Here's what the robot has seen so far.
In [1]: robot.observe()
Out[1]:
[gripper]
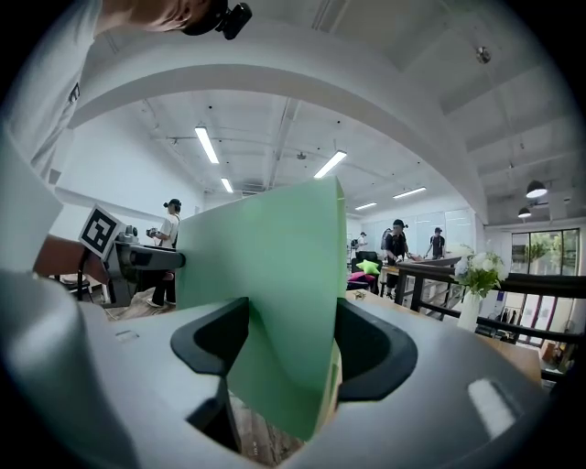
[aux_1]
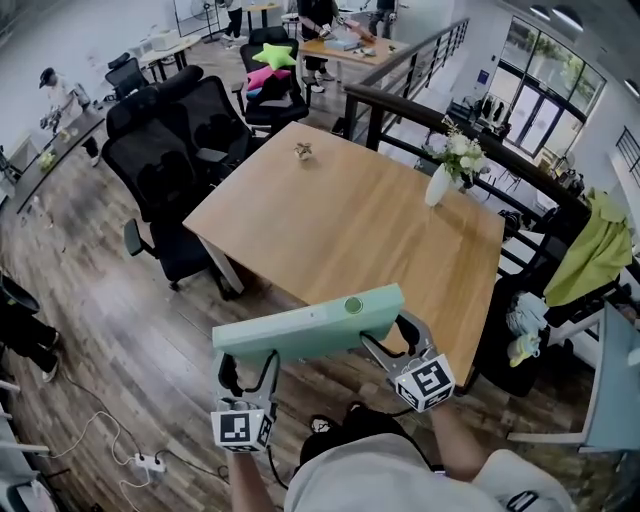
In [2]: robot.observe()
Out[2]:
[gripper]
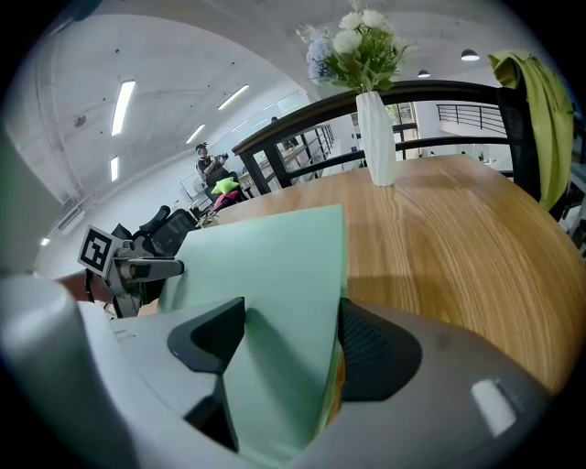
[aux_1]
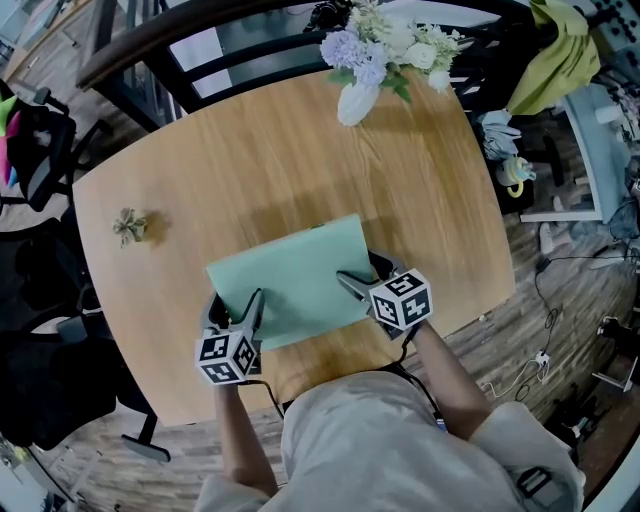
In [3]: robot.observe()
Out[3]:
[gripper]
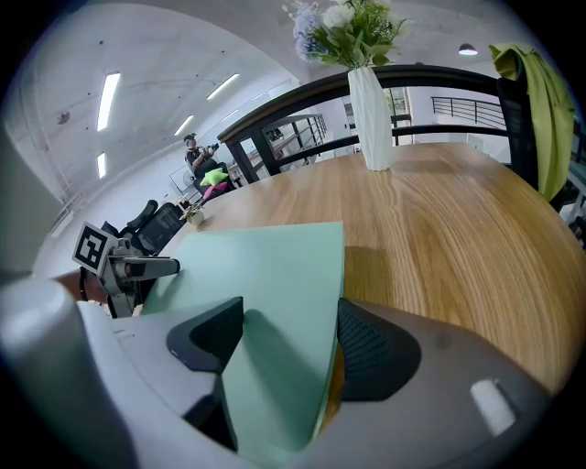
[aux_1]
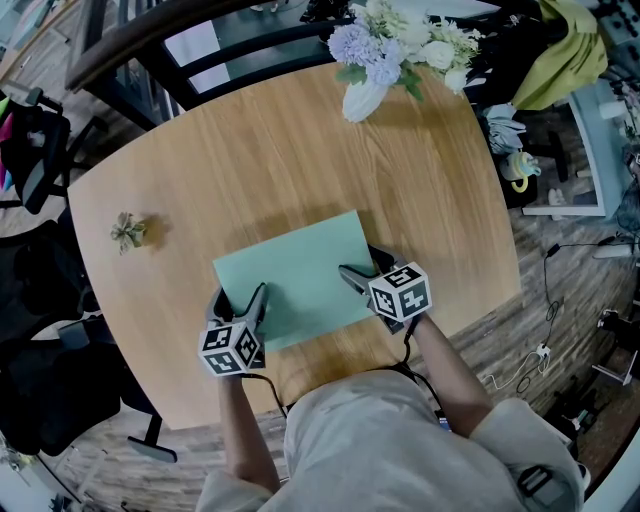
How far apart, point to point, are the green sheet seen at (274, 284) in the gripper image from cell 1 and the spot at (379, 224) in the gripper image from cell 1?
Approximately 6.96 m
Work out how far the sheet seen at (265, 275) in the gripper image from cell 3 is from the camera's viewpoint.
Approximately 0.11 m
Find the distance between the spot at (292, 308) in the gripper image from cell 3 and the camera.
Approximately 0.09 m
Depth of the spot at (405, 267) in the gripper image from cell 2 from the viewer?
Approximately 0.14 m
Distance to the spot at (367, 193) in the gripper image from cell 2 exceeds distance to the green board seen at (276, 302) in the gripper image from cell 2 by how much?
Approximately 0.20 m
